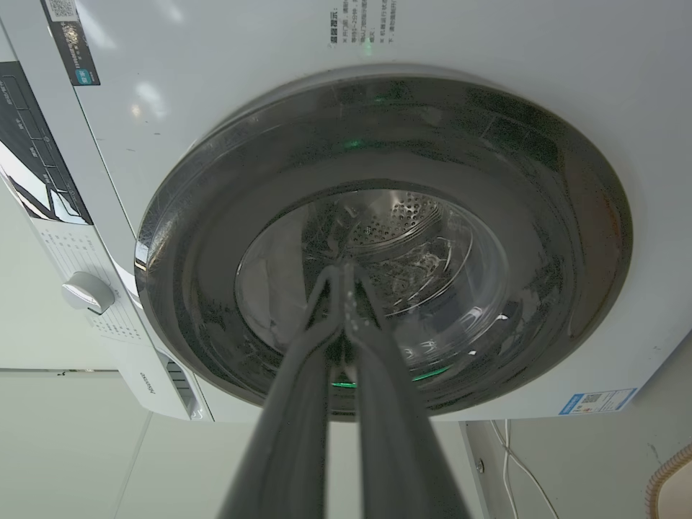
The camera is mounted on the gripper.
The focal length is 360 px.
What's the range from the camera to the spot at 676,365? About 54.6 cm.
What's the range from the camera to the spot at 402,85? About 22.0 cm.
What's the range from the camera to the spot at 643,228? About 37.4 cm.
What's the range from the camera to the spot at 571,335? About 41.1 cm.
